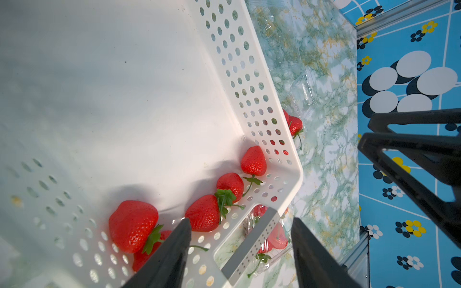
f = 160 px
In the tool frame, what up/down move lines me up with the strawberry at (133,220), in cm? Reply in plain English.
The TCP, moving up or down in the gripper's own frame to center on the strawberry at (133,220), needs to go 5.0 cm down.
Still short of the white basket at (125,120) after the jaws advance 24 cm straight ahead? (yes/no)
no
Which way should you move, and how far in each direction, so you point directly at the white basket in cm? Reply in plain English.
Slide 11.9 cm to the left and 2.4 cm up.
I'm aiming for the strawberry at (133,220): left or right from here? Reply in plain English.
The strawberry at (133,220)? left.
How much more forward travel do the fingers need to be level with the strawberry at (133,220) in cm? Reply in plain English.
4.1 cm from the fingertips.
